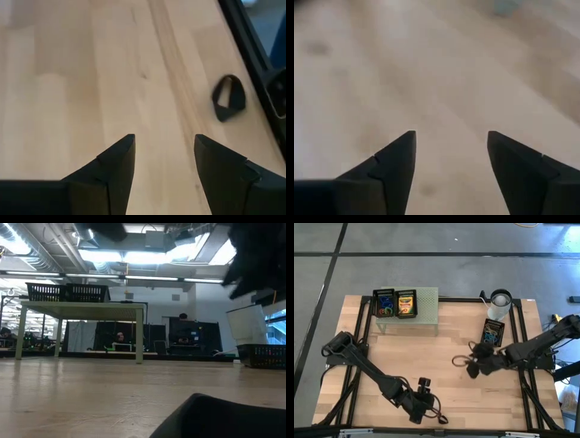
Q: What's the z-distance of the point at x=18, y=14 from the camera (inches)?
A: 13.3
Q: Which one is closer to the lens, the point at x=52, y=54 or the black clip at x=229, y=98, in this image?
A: black clip at x=229, y=98
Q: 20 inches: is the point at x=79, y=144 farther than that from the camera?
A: no
